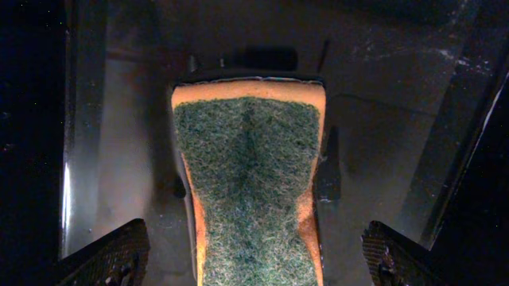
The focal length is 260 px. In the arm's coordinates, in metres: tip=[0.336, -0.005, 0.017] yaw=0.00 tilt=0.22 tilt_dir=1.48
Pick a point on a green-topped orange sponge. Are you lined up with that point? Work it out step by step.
Green-topped orange sponge: at (248, 183)
Going straight down, the gripper lands at: (254, 235)
Gap right in the picture ≈ -0.002 m
Gap up in the picture ≈ 0.019 m
Picture right, in the arm's axes = (cos(yaw), sin(yaw)) = (cos(0.00), sin(0.00)) = (1.000, 0.000)
Picture up, in the arm's axes = (-sin(yaw), cos(yaw)) = (0.000, 1.000)
Move = gap right × picture right + gap up × picture up = -0.002 × (1.000, 0.000) + 0.019 × (0.000, 1.000) = (-0.002, 0.019) m
Goal = tip + move = (0.336, -0.005) + (-0.002, 0.019) = (0.334, 0.014) m
Length of the move = √((-0.002)² + 0.019²) = 0.019 m
Lined up (within 0.02 m)? 0.019 < 0.02, so yes
